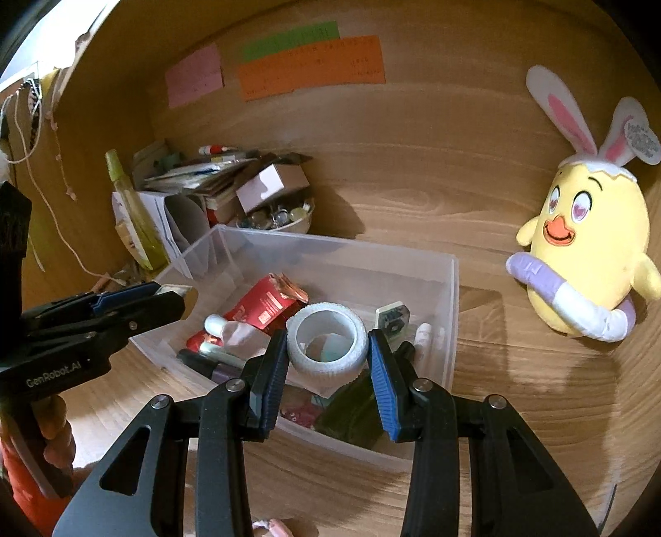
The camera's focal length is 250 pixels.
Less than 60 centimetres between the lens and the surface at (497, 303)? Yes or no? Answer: yes
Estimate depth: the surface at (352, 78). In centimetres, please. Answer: 23.6
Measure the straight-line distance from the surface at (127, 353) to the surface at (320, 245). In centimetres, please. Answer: 27.3
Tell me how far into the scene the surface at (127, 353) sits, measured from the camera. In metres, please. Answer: 0.236
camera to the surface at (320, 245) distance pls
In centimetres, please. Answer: 23.2
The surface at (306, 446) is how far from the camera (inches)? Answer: 6.2
